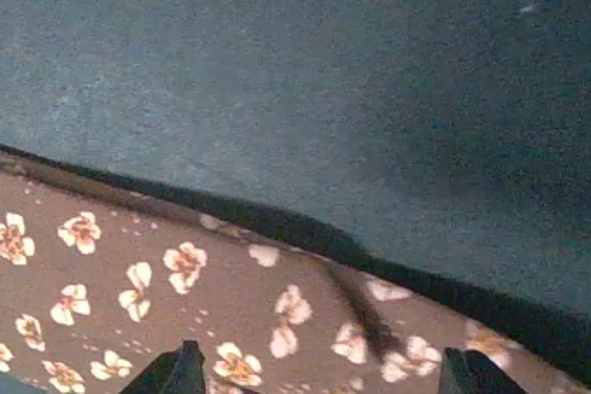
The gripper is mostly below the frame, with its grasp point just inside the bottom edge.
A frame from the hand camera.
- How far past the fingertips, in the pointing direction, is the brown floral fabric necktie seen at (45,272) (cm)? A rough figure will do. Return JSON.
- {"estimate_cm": 5}
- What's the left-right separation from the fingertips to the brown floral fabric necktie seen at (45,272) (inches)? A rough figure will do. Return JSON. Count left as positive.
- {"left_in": 2}
